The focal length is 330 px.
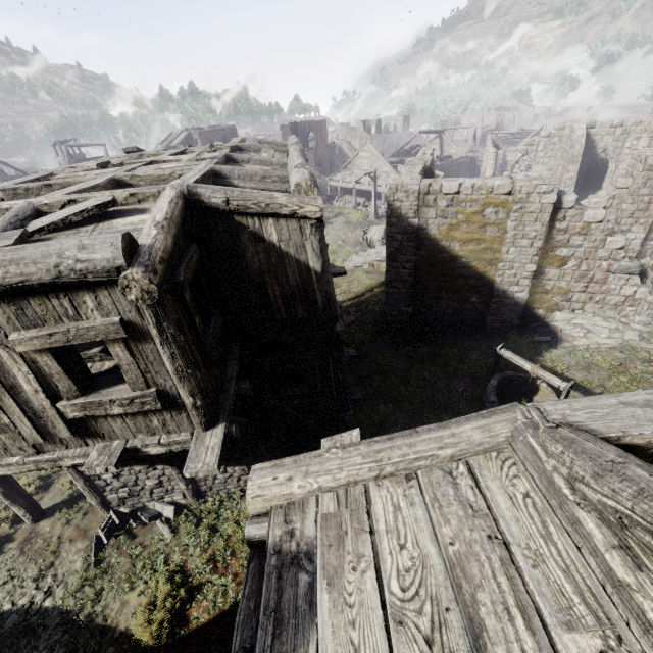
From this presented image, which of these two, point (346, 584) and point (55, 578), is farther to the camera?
point (55, 578)

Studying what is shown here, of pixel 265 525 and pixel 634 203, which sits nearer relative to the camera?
pixel 265 525

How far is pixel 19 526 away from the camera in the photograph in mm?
9578

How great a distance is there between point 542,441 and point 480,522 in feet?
2.44

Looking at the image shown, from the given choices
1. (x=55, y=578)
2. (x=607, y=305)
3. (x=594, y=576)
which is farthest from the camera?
(x=607, y=305)

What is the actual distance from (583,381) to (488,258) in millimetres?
5710

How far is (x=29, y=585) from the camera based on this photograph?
26.7 ft

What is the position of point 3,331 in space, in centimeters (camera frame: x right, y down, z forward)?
(-393, 6, 397)

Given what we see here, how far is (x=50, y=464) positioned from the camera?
199 inches

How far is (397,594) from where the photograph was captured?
2.00m

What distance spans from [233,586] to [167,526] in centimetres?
264

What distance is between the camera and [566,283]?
1333 centimetres

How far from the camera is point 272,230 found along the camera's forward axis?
5973mm

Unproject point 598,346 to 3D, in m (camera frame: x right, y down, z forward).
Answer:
(10.56, 0.77, 12.68)

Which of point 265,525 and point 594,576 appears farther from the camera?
point 265,525

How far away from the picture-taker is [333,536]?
95.7 inches

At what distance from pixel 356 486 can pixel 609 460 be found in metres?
1.71

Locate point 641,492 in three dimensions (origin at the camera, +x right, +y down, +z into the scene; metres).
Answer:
(1.55, 0.82, 1.61)

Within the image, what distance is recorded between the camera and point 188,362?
451 centimetres

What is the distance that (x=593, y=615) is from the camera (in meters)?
1.71

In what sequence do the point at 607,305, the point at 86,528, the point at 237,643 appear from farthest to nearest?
the point at 607,305, the point at 86,528, the point at 237,643

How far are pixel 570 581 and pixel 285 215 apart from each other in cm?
564

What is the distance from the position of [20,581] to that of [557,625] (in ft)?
39.6
